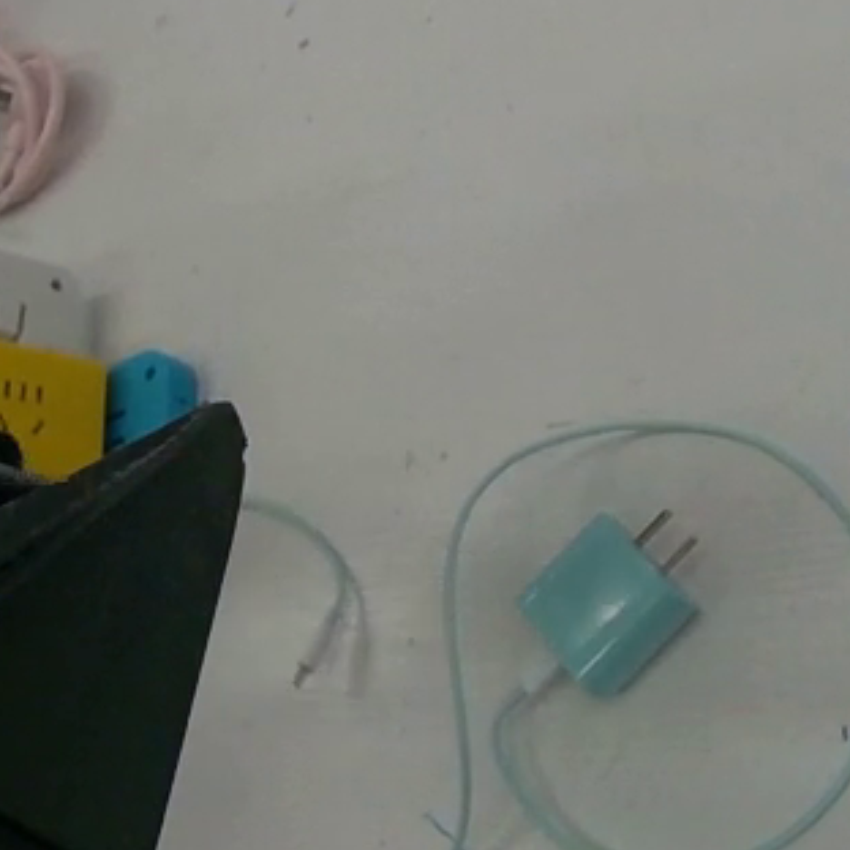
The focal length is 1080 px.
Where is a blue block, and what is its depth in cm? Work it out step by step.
Position in the image: (151, 385)
Endpoints: (106, 412), (191, 369)
Size in pixels = √((191 − 106)² + (412 − 369)²) = 95 px
Real size ≈ 4.0 cm
Depth = focal length × real size ÷ size in pixels = 1080 × 4.0 ÷ 95 = 45.5 cm
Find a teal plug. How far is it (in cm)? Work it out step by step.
Position in the image: (606, 608)
Endpoints: (570, 544), (668, 642)
Size in pixels = √((668 − 570)² + (642 − 544)²) = 139 px
Real size ≈ 4.3 cm
Depth = focal length × real size ÷ size in pixels = 1080 × 4.3 ÷ 139 = 33.4 cm
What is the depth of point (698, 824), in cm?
32.4
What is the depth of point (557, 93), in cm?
45.5
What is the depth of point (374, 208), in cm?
47.0
